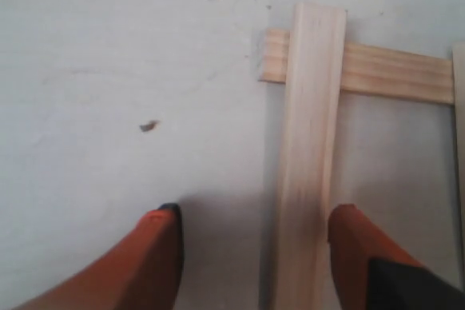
### Along the approach direction, how far must the gripper still advance to reach the back stick at (391,72)? No need to be exact.
About 5 centimetres.

### Report the horizontal and vertical correction that brings the gripper in line with the back stick at (391,72). No need to be exact.
Slide 5 centimetres right and 4 centimetres up.

